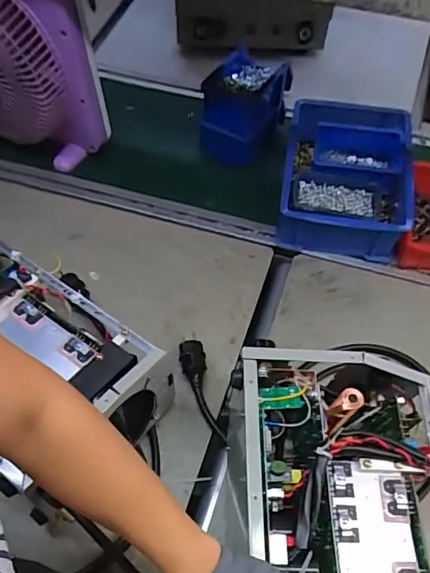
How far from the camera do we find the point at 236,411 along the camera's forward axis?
0.636 meters

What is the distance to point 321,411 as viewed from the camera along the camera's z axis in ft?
1.743

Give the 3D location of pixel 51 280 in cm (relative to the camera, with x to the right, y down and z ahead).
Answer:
(-21.6, -0.1, 64.2)

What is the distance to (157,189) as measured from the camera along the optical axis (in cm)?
95.4

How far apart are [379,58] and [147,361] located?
94.6cm

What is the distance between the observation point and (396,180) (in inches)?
35.18

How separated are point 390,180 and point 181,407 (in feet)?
1.757

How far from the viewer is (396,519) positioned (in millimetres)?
473

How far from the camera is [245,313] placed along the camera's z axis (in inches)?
30.69

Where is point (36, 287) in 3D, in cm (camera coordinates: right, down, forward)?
(-23.3, 0.7, 63.4)

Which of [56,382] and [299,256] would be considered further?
[299,256]

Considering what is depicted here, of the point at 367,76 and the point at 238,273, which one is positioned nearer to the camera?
the point at 238,273

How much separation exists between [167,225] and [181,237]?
36 mm

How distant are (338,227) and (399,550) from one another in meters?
0.502

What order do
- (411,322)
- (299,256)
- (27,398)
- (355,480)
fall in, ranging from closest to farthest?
(27,398) < (355,480) < (411,322) < (299,256)

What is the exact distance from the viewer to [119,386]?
0.526 m

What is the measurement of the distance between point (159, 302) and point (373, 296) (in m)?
0.352

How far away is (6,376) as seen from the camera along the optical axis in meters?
0.322

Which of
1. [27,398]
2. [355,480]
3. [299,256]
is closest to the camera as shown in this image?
[27,398]

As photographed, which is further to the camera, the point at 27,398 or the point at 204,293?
the point at 204,293

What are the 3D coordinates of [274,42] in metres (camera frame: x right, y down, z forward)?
(0.127, -0.506, 1.207)

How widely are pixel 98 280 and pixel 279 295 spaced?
0.300m

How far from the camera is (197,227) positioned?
2.998 ft
